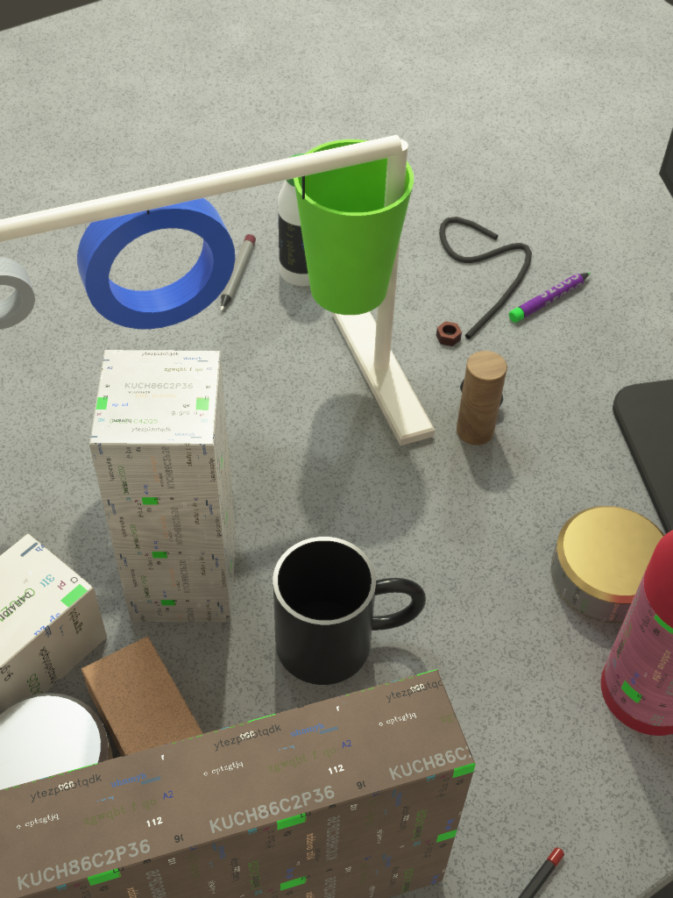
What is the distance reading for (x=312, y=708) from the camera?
597 millimetres

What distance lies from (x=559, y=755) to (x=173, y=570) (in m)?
0.289

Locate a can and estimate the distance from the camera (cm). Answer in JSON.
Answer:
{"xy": [603, 559], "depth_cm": 83.2}

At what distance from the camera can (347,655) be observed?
0.779 m

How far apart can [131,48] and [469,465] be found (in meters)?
0.672

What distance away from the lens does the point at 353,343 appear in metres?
0.993

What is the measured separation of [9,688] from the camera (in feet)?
2.472

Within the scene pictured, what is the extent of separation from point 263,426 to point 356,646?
0.240 metres

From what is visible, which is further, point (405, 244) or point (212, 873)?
point (405, 244)

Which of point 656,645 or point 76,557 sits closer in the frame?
point 656,645

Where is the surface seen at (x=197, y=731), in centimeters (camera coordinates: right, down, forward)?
(-9.0, 18.2, 74.3)

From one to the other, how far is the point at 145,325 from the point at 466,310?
32.4 centimetres

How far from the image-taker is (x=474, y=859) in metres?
0.730

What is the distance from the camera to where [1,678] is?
73.9 cm

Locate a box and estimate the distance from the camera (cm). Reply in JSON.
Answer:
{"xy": [166, 482], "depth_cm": 70.1}

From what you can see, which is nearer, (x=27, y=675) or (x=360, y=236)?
(x=27, y=675)

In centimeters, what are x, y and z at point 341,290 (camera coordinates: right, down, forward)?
(0.4, -11.9, 86.6)

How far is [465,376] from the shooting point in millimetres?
895

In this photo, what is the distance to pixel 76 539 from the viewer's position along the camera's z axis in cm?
87.5
